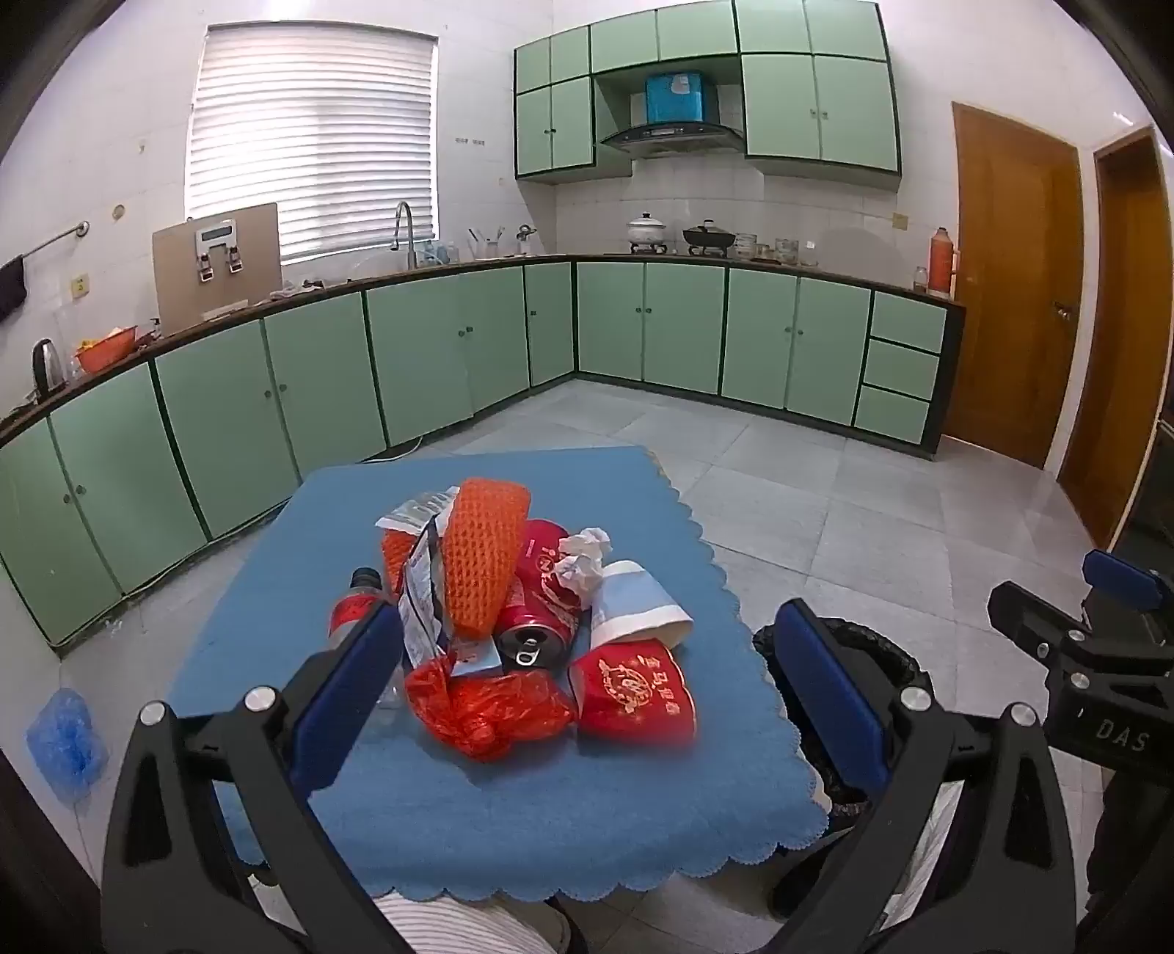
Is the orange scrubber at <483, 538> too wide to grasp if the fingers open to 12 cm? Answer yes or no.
no
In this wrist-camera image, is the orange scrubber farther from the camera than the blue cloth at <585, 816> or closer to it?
farther
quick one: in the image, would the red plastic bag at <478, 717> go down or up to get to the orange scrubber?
up
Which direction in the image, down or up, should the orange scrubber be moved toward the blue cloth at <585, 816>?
down
